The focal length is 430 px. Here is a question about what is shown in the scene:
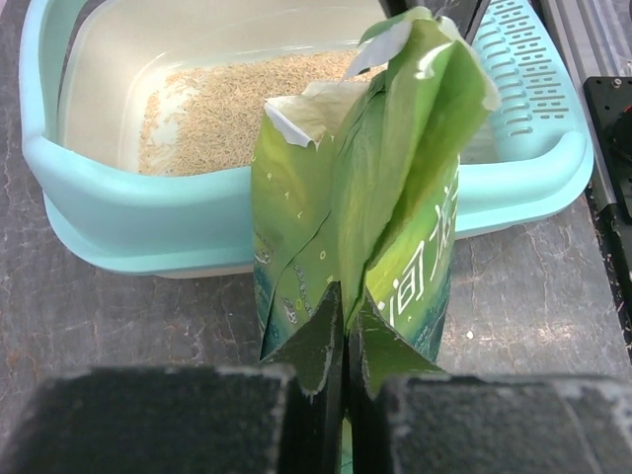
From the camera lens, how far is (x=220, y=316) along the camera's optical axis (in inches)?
16.12

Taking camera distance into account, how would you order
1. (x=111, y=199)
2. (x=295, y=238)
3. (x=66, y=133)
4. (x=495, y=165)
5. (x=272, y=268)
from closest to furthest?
(x=295, y=238), (x=272, y=268), (x=111, y=199), (x=495, y=165), (x=66, y=133)

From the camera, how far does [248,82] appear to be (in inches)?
20.13

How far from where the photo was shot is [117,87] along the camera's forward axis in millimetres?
482

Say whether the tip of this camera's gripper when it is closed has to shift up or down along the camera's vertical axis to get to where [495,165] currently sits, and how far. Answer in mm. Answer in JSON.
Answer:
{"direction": "up", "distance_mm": 75}

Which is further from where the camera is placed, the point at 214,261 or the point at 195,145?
the point at 195,145

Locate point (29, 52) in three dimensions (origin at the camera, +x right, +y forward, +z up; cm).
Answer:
(-19.8, 31.2, 12.8)

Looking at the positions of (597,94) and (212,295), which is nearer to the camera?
(212,295)

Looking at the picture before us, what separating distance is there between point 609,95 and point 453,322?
1.145ft

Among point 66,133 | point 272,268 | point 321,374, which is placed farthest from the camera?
point 66,133

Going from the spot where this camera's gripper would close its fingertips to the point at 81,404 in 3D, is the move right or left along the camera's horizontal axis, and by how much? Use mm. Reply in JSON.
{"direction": "left", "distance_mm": 29}

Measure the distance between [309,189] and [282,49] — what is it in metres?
0.384

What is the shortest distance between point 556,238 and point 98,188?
1.364 ft

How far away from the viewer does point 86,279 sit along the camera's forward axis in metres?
0.430

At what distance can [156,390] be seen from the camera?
0.034m

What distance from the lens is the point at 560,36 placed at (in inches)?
21.25

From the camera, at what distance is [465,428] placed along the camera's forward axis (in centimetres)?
3.0

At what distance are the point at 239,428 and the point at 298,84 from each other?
511 millimetres

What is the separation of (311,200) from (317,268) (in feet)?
0.107

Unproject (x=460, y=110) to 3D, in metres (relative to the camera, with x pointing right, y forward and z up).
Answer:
(0.039, 0.112, 0.034)

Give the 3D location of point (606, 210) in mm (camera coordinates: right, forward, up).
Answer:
(320, 440, 29)

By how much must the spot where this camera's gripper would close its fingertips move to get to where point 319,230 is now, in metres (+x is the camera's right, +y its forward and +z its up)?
(-0.010, 0.047, 0.022)

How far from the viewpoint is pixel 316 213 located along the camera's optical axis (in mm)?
201

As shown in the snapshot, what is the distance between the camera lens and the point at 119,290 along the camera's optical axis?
0.424m

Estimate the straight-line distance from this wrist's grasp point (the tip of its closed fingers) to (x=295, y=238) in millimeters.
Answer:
71

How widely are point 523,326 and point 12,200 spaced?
53.3cm

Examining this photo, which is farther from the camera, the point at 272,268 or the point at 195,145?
the point at 195,145
